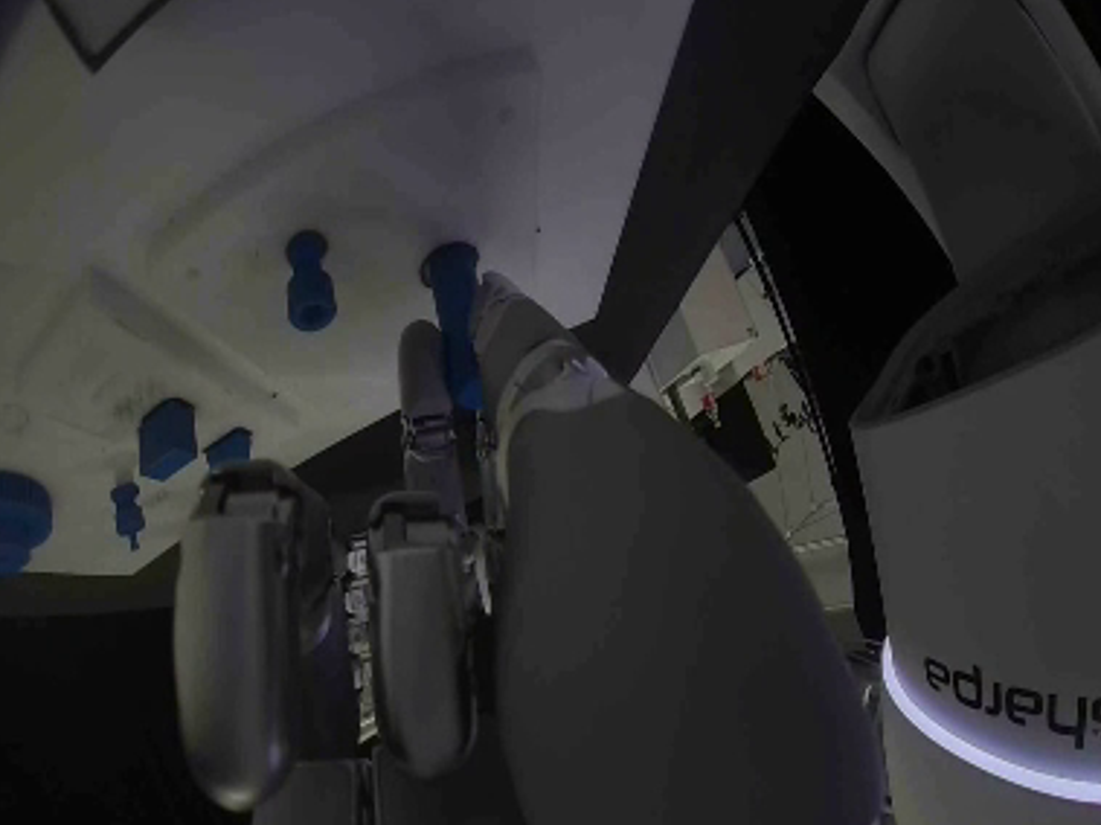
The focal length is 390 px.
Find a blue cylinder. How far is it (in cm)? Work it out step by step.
Position in the image: (312, 306)
Edges: (308, 230), (313, 329)
Size in pixels = sqrt((313 - 308)^2 + (329 - 230)^2) = 99 px
Physical size ≈ 2.3 cm
Depth = focal length * physical size / size in pixels = 390 * 2.3 / 99 = 9.1 cm
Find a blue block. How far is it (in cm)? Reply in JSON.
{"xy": [233, 445], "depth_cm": 13.3}
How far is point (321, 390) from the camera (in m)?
0.16
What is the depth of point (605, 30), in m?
0.08
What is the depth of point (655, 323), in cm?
31.8
